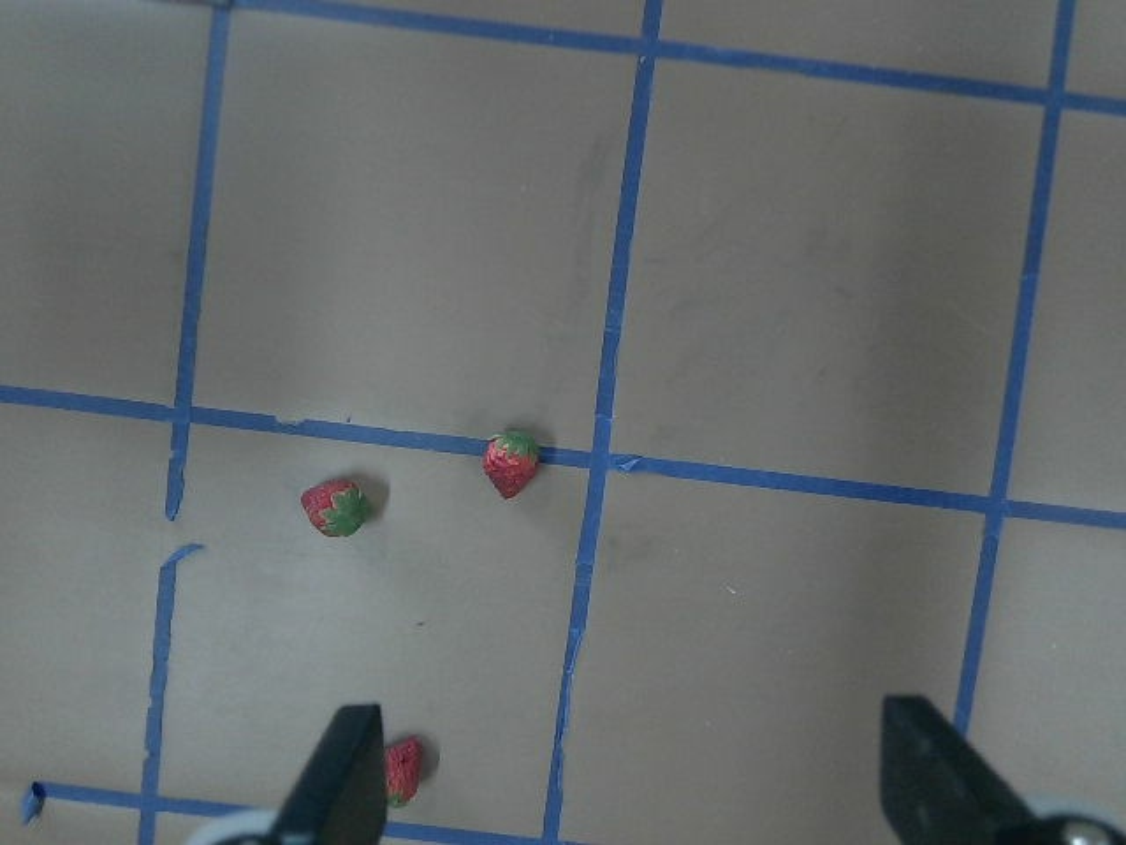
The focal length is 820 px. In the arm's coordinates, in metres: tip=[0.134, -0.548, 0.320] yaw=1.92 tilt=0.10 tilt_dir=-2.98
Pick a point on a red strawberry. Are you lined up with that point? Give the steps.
Red strawberry: pixel (511, 462)
Spot straight below the gripper: (583, 518)
Offset right in the picture ≈ -0.040 m
Offset up in the picture ≈ 0.036 m
Picture right, in the arm's axes = (cos(yaw), sin(yaw)) = (cos(1.92), sin(1.92)) = (-0.342, 0.940)
Picture up, in the arm's axes = (-sin(yaw), cos(yaw)) = (-0.940, -0.342)
Move = offset right × picture right + offset up × picture up = -0.040 × (-0.342, 0.940) + 0.036 × (-0.940, -0.342) = (-0.020, -0.050) m
Target = tip + move = (0.134, -0.548) + (-0.020, -0.050) = (0.114, -0.598) m
Distance to move = √((-0.020)² + (-0.050)²) = 0.054 m
Lined up (within 0.02 m)? 0.054 ≥ 0.02, so no
